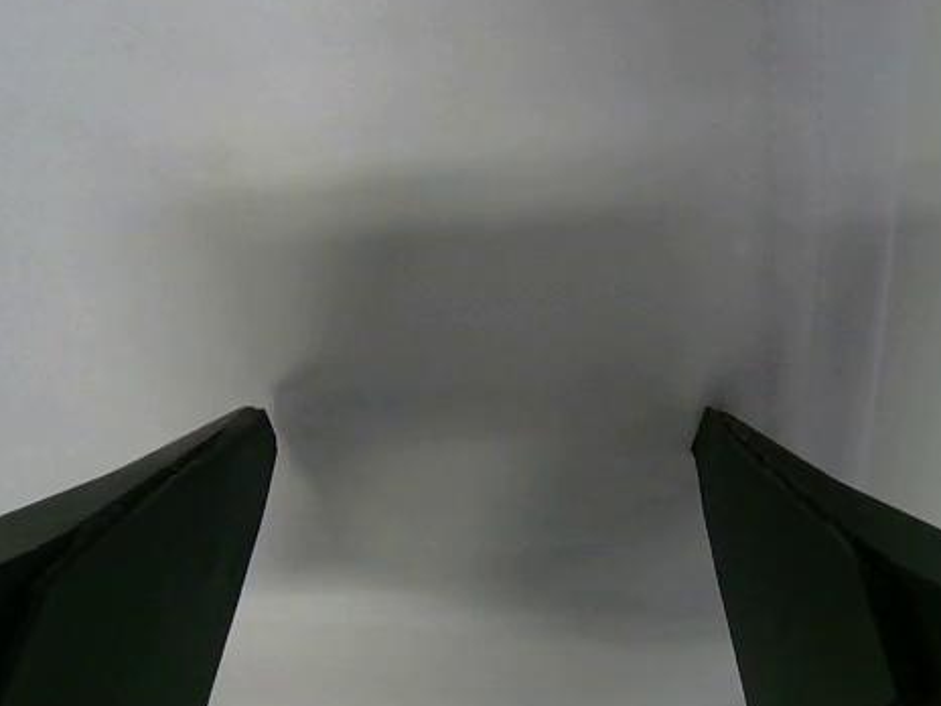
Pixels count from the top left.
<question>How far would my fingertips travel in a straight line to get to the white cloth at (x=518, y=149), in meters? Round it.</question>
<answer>0.05 m</answer>
